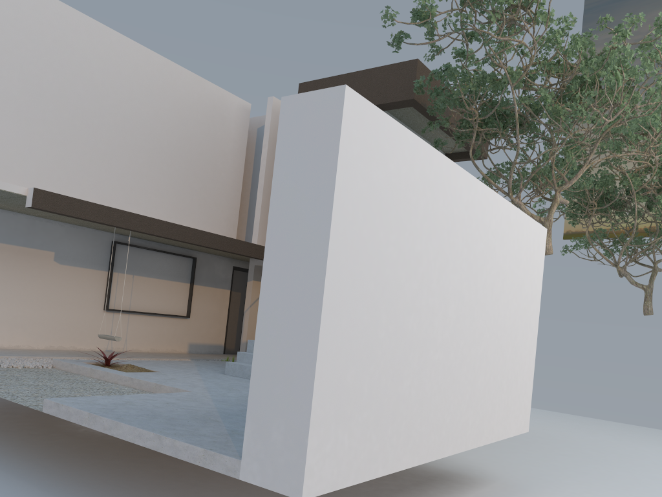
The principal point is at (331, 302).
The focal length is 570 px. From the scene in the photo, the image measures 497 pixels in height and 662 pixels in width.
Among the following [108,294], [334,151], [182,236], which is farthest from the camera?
[108,294]

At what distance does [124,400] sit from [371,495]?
252cm

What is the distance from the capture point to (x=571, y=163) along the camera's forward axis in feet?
29.7

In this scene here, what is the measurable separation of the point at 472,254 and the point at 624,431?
9592 mm

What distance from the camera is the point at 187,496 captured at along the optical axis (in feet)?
16.5

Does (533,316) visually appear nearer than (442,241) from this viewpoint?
No

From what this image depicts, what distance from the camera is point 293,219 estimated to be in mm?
3391

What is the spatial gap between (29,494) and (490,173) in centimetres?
856

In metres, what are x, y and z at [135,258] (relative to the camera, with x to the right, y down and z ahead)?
(-3.75, -0.84, 10.95)

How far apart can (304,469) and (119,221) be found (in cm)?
643

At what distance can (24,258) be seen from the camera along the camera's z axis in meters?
9.29

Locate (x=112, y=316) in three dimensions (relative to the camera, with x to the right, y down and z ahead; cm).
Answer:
(-407, 27, 1066)

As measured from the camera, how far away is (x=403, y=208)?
389 centimetres

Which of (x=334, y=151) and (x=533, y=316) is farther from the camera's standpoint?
(x=533, y=316)

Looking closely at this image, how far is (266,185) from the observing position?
1260cm

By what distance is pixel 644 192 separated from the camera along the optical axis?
46.8 ft

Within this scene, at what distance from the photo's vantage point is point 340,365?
11.1 ft

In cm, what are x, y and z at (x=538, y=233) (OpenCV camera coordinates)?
(232, -77, 639)

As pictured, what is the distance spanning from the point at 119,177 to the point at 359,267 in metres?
8.46

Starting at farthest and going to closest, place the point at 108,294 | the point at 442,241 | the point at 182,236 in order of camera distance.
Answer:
the point at 108,294 → the point at 182,236 → the point at 442,241

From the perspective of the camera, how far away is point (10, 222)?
9072 millimetres

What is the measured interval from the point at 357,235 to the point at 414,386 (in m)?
1.33

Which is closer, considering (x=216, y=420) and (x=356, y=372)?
(x=356, y=372)
